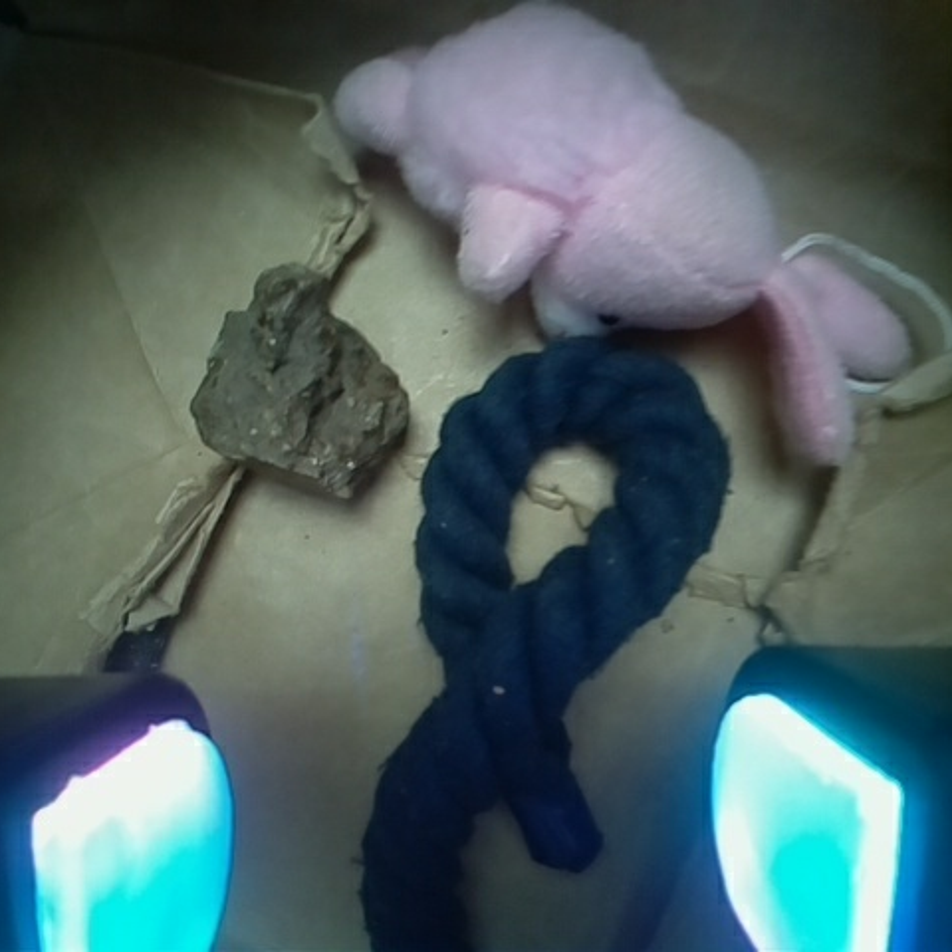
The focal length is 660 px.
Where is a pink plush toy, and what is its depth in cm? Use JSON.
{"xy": [595, 169], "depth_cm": 9.1}
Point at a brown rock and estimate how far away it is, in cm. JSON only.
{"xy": [302, 385], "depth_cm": 9.7}
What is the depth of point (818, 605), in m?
0.11
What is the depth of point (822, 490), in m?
0.11
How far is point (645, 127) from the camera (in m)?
0.09
